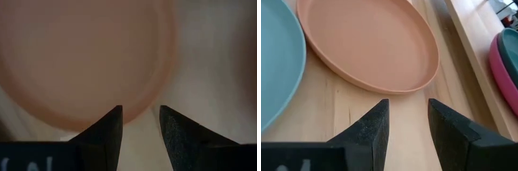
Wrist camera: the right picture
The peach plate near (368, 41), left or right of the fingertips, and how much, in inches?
Left 1.7 in
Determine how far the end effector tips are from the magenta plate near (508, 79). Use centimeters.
Around 15.5 cm
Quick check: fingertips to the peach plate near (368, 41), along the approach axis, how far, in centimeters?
Around 12.4 cm
